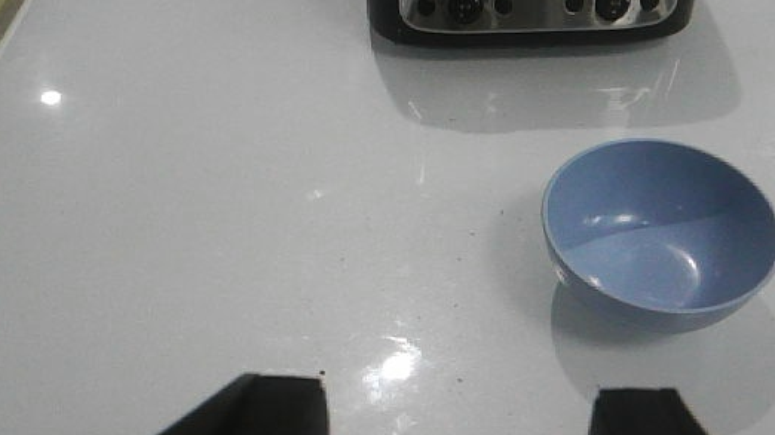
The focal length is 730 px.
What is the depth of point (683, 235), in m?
0.47
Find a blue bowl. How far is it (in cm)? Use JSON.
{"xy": [664, 238], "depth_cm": 47.2}
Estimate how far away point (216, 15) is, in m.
0.64
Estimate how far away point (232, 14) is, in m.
0.64
